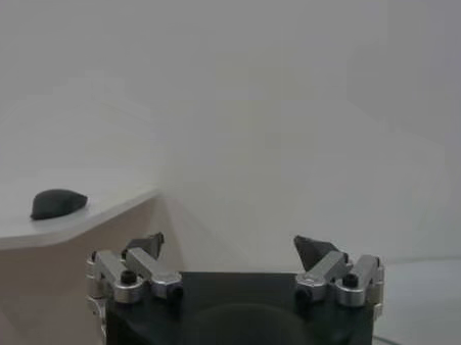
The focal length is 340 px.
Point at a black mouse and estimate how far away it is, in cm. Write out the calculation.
Location: (57, 202)
Edges: (33, 206), (86, 198)
Size in pixels = √((86 - 33)² + (206 - 198)²) = 54 px
Real size ≈ 8.3 cm
Depth = focal length · real size / size in pixels = 340 · 8.3 / 54 = 52.3 cm
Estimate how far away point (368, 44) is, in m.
0.631
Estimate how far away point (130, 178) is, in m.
0.733
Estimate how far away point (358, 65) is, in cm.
63.8
